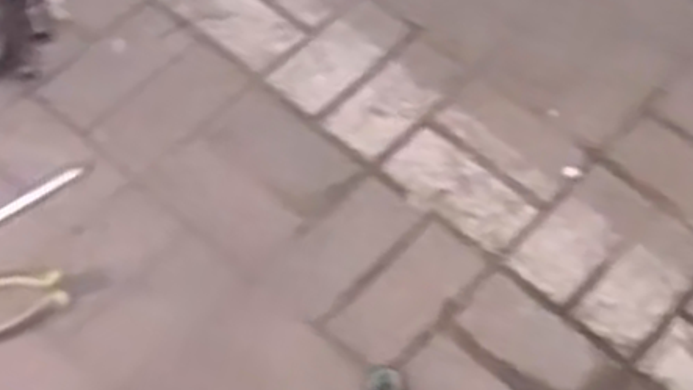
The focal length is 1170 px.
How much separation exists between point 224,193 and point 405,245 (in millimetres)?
228

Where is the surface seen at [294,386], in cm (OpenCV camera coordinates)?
(-5.7, 21.2, 130.6)

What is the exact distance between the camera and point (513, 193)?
4.595 feet

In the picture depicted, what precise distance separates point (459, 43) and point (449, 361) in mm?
438

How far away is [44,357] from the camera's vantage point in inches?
51.92

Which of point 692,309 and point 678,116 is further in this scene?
point 678,116

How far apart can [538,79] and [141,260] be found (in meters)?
0.538

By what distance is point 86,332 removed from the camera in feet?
4.396

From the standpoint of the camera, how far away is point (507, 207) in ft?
4.572

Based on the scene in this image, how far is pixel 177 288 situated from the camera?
4.509ft

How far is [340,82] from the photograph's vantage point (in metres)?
1.492

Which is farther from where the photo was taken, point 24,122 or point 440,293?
point 24,122

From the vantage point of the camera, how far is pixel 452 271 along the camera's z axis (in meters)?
1.360

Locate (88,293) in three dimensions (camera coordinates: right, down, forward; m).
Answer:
(-0.289, 0.112, 1.359)

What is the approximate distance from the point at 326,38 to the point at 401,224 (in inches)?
11.31

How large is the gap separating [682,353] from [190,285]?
22.39 inches

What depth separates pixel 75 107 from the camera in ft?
4.885

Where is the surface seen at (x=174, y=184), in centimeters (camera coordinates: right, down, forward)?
(-20.4, -1.2, 143.5)

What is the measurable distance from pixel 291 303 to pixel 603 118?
0.447 metres

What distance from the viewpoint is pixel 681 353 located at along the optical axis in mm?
1280

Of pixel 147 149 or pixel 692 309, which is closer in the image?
pixel 692 309
